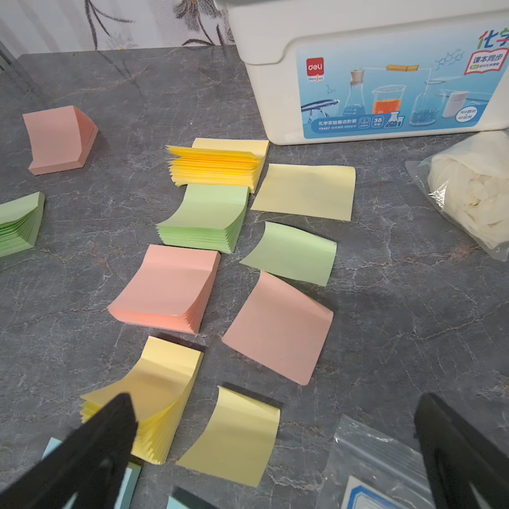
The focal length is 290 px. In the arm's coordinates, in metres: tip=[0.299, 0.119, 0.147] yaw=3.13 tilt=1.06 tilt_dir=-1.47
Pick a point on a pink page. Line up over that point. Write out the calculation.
Pink page: pixel (279, 329)
Spot straight below the gripper: (309, 433)
Error right in the image ≈ -0.021 m
Error up in the image ≈ 0.070 m
Image right, in the arm's axes = (cos(yaw), sin(yaw)) = (cos(3.13), sin(3.13)) = (-1.000, 0.012)
Image up, in the arm's axes = (-sin(yaw), cos(yaw)) = (-0.012, -1.000)
Move = error right · image right + error up · image up = -0.021 · (-1.000, 0.012) + 0.070 · (-0.012, -1.000) = (0.020, -0.070) m
Goal = tip + move = (0.299, 0.119) + (0.020, -0.070) = (0.319, 0.049) m
Distance to move = √(0.020² + (-0.070)²) = 0.073 m
Already lined up (within 0.02 m)? 0.073 ≥ 0.02, so no
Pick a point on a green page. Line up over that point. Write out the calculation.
Green page: pixel (290, 253)
Spot straight below the gripper: (309, 433)
Error right in the image ≈ -0.010 m
Error up in the image ≈ 0.140 m
Image right, in the arm's axes = (cos(yaw), sin(yaw)) = (cos(3.13), sin(3.13)) = (-1.000, 0.012)
Image up, in the arm's axes = (-sin(yaw), cos(yaw)) = (-0.012, -1.000)
Move = error right · image right + error up · image up = -0.010 · (-1.000, 0.012) + 0.140 · (-0.012, -1.000) = (0.008, -0.140) m
Goal = tip + move = (0.299, 0.119) + (0.008, -0.140) = (0.307, -0.021) m
Distance to move = √(0.008² + (-0.140)²) = 0.140 m
Already lined up (within 0.02 m)? 0.140 ≥ 0.02, so no
